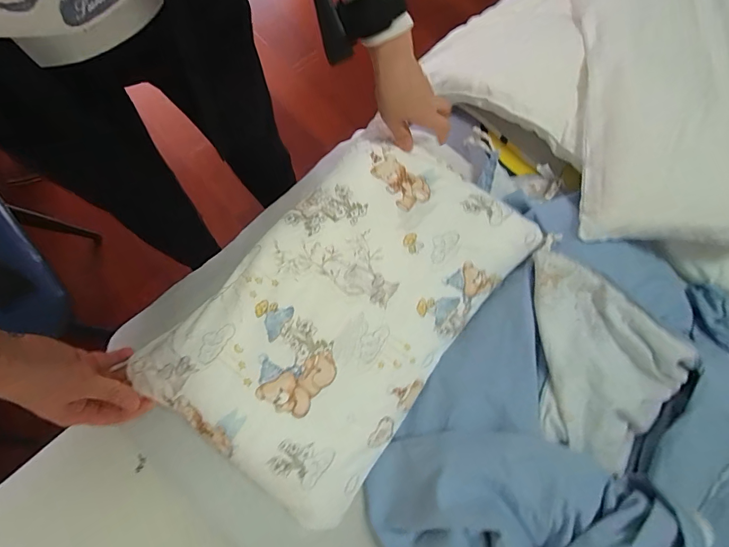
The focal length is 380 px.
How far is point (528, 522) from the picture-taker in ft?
1.257

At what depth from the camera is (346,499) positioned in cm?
42.4

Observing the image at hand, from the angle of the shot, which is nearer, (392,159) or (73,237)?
(392,159)

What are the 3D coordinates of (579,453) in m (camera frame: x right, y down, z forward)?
(0.244, 0.204, 0.418)

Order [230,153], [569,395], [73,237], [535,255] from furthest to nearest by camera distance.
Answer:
[73,237]
[230,153]
[535,255]
[569,395]

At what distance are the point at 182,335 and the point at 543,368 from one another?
40.9 centimetres

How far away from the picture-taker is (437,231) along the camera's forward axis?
0.479 m

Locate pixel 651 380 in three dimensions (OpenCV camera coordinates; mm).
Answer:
(351, 130, 450)

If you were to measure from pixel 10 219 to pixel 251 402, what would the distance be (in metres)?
0.621

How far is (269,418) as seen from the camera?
1.318 feet

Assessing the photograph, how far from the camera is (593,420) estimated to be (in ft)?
1.386

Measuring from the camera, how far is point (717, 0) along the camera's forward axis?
57.3cm

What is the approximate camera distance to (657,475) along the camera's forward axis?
41.3 cm

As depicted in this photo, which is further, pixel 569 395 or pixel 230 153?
pixel 230 153

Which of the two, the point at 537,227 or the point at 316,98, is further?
the point at 316,98

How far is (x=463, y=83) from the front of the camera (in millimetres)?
602

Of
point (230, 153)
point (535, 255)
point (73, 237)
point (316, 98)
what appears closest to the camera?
point (535, 255)

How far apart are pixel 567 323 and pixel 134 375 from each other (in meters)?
0.490

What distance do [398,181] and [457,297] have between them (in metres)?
0.168

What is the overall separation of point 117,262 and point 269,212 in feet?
2.363

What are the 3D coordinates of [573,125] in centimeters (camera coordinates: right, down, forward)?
(29.6, -20.9, 52.8)

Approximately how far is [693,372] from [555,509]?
25.7 cm

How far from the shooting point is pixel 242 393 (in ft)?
1.315
